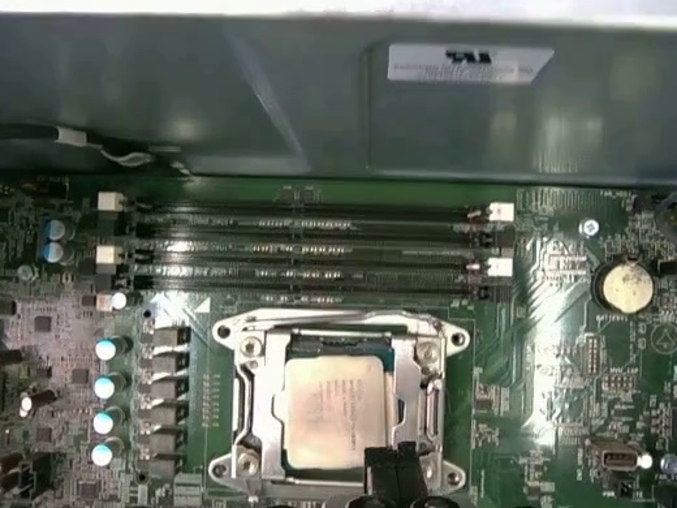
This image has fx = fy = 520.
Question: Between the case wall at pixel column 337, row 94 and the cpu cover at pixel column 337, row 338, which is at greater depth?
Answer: cpu cover

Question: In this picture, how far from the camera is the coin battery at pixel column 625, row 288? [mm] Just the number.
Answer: 197

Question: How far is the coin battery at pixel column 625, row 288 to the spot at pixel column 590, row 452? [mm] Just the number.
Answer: 67

